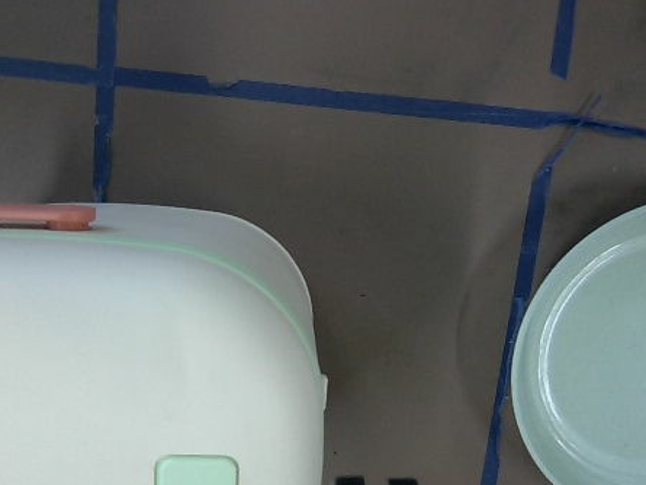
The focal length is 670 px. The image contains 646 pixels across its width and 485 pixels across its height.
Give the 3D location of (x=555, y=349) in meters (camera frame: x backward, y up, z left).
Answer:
(-0.371, -0.060, -0.130)

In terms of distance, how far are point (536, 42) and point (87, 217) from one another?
246mm

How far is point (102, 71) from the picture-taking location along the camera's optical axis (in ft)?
1.16

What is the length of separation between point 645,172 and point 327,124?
17.5 centimetres

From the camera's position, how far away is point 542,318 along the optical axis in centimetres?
36.3

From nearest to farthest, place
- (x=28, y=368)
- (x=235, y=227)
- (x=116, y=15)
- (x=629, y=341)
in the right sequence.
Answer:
(x=28, y=368), (x=235, y=227), (x=116, y=15), (x=629, y=341)

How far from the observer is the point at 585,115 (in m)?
0.36

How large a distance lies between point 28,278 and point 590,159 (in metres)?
0.29

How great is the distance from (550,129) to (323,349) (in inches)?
6.80

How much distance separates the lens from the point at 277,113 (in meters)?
0.36

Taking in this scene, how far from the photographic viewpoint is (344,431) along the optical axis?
0.39 meters

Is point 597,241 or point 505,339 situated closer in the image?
point 597,241

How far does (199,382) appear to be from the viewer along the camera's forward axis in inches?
7.94

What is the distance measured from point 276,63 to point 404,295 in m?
0.14

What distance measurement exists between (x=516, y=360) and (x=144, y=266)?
226mm

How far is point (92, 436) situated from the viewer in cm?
20.0

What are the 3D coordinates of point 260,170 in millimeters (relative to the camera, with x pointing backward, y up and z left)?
(-362, 38, 33)

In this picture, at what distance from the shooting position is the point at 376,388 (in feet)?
1.26

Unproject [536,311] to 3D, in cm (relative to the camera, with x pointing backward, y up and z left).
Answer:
(-35.9, -3.7, -11.5)

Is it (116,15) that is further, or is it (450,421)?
(450,421)

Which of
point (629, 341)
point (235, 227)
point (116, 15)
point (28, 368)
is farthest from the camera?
point (629, 341)

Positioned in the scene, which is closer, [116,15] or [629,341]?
[116,15]

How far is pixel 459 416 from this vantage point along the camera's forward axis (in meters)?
0.39
